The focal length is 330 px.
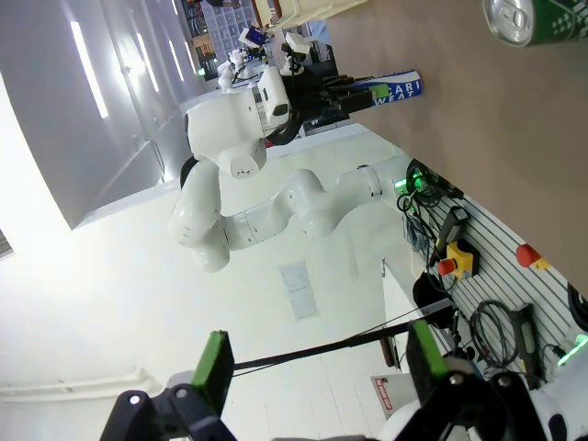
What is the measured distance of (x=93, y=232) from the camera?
1.881 metres

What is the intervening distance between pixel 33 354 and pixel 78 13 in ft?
10.646

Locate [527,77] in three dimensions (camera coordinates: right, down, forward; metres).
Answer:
(0.254, -0.169, 0.280)

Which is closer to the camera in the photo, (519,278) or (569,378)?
(569,378)

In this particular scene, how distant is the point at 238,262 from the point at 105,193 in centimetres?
128.6

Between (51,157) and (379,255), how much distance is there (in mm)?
2433

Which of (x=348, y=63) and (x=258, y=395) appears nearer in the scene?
(x=348, y=63)

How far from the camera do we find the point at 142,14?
3865 mm

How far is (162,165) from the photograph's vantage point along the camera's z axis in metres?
3.703

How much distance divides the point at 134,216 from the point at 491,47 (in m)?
2.011

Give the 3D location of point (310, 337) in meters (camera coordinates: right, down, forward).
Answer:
(0.103, 0.904, 2.685)

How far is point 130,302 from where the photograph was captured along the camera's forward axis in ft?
7.143

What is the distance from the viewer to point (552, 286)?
1.533 feet

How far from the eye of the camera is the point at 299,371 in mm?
2648

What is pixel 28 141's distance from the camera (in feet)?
5.044

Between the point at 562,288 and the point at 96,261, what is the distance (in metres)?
2.397

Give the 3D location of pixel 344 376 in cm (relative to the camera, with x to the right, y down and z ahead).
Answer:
(37.9, 120.2, 253.3)

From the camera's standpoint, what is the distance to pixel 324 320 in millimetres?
2598

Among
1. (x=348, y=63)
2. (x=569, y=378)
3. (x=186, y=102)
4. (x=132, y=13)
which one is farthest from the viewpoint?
(x=186, y=102)

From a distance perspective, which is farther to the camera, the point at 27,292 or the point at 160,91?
the point at 160,91

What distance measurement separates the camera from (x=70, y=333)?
222.8cm

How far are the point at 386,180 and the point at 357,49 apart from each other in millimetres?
380

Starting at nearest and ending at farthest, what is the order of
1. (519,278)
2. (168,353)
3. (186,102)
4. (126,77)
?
(519,278) → (168,353) → (126,77) → (186,102)
